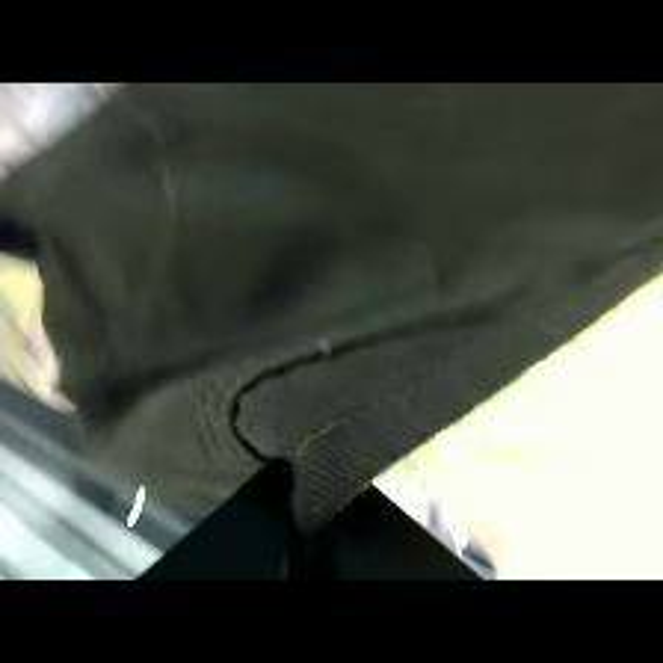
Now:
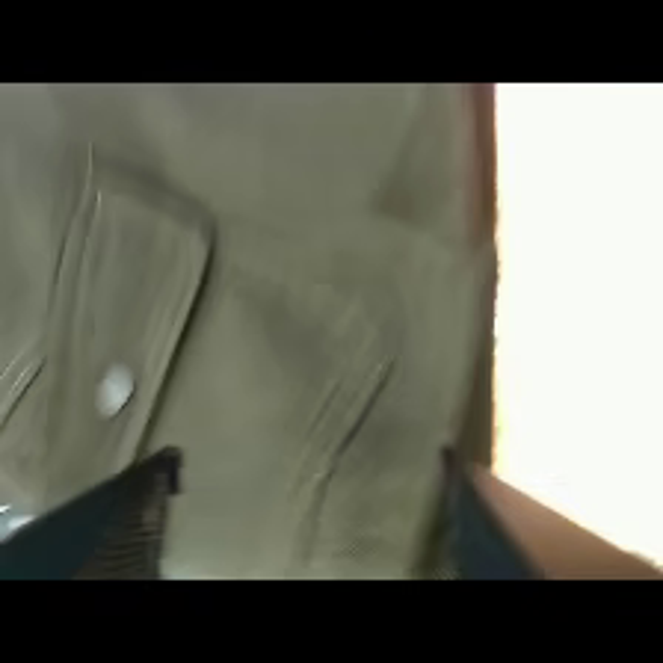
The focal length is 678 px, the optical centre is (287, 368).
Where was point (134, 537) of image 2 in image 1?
on the gripper
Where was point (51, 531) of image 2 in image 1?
on the gripper
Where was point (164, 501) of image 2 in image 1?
on the gripper
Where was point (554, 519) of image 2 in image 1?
on the gripper
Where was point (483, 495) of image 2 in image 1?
on the gripper
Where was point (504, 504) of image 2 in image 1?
on the gripper
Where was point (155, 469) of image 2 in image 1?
on the gripper
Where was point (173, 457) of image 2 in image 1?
on the gripper
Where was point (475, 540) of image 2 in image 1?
on the gripper
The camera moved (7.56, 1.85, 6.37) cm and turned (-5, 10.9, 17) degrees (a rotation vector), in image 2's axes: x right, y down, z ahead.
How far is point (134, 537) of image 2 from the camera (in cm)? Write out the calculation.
Match in image 1: it moves with the camera, so can't triangulate
Depth ≈ 15.7 cm
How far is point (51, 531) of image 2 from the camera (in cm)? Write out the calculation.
Match in image 1: it moves with the camera, so can't triangulate
Depth ≈ 13.8 cm
